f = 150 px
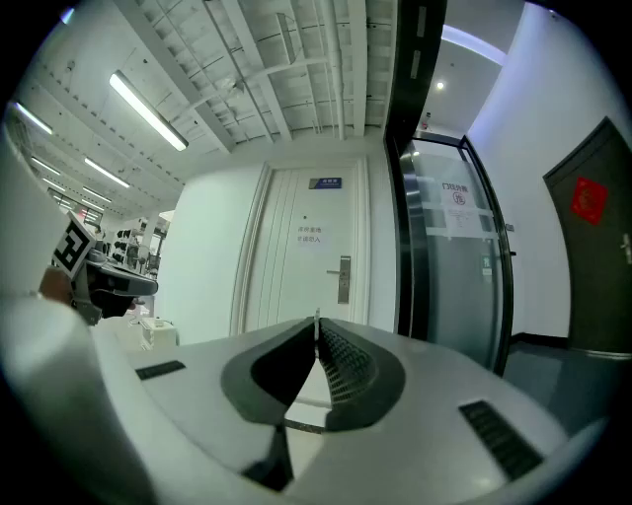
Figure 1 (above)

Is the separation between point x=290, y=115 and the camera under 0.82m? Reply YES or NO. NO.
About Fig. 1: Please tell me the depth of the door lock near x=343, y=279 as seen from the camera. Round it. The camera is 1.0m from the door lock near x=343, y=279.
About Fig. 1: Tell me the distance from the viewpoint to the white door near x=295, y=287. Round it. Close to 1.1m.
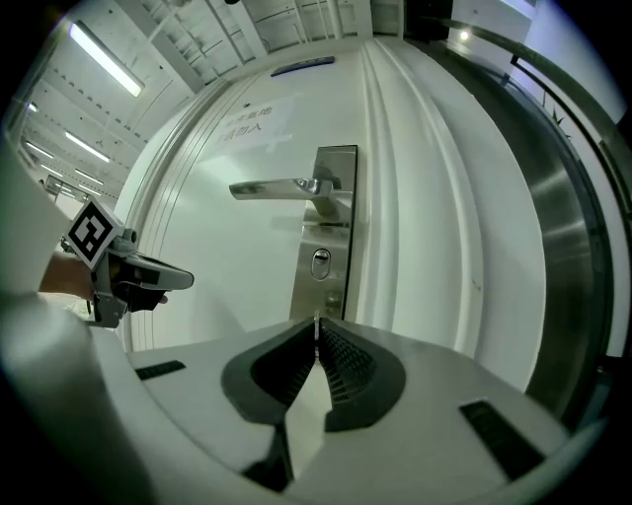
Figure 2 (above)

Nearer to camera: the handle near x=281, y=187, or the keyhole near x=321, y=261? That would be the handle.
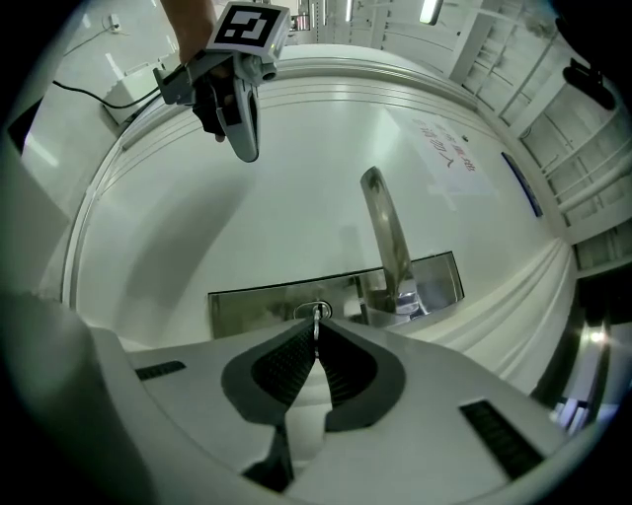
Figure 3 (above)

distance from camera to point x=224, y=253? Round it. 0.2m.
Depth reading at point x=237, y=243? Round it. 0.2m.
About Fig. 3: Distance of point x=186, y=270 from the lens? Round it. The depth is 0.2m.
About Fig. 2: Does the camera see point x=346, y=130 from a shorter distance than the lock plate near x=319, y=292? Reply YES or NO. NO.
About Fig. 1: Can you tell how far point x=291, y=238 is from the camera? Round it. The camera is 1.2m from point x=291, y=238.
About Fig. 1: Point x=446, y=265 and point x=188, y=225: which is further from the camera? Point x=188, y=225 is further away.
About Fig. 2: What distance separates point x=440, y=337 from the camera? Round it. 0.1m.
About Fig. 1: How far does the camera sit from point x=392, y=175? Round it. About 1.1m from the camera.
